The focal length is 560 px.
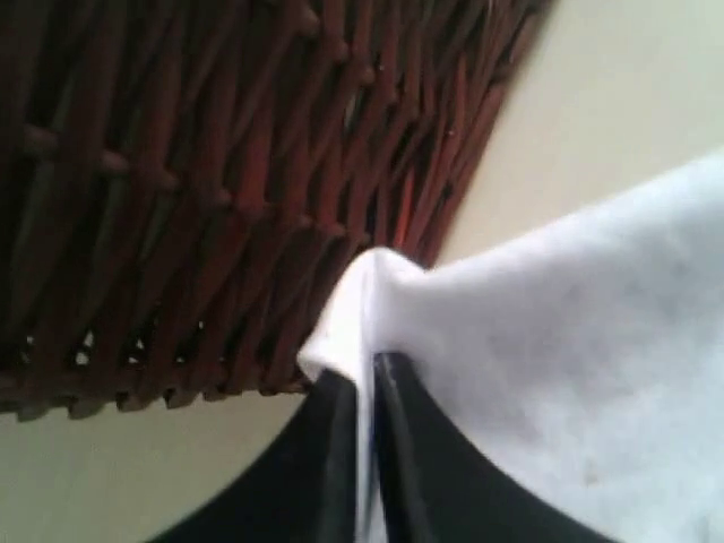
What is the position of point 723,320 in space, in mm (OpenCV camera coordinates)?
(96, 20, 149)

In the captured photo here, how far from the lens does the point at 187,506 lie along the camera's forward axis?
0.843 feet

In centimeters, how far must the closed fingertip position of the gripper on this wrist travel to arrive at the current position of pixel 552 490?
7.5

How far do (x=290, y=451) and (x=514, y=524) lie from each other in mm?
32

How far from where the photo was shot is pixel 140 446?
28.3 centimetres

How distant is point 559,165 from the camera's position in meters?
0.194

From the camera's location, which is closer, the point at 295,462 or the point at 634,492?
the point at 295,462

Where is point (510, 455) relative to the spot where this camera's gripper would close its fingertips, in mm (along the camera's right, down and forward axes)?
(42, 28, 42)

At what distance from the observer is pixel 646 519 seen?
0.149 m

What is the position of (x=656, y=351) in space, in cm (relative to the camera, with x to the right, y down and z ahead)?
(8.1, 2.9, 15.4)

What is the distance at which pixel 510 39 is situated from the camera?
7.75 inches

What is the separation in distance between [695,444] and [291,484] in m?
0.127

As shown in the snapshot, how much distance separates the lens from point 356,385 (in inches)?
3.96

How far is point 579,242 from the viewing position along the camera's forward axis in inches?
5.79

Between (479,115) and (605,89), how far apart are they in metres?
0.042

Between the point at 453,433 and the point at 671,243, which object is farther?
the point at 671,243

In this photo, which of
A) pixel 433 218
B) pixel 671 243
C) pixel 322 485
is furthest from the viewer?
pixel 433 218

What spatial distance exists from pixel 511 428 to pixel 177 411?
0.577 ft

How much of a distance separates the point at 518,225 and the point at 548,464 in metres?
0.079

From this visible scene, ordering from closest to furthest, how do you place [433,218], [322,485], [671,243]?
[322,485], [671,243], [433,218]

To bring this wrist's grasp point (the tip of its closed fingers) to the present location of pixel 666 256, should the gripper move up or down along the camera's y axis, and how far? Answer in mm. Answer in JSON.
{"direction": "up", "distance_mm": 29}

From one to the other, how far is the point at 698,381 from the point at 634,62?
104 millimetres

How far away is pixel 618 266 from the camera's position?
14.9 cm

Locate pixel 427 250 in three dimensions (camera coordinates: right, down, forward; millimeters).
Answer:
(25, 2, 206)

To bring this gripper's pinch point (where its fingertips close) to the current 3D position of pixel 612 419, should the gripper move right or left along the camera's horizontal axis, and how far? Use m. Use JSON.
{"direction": "right", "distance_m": 0.069}

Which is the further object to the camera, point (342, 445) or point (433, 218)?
point (433, 218)

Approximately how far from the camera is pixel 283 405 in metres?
0.238
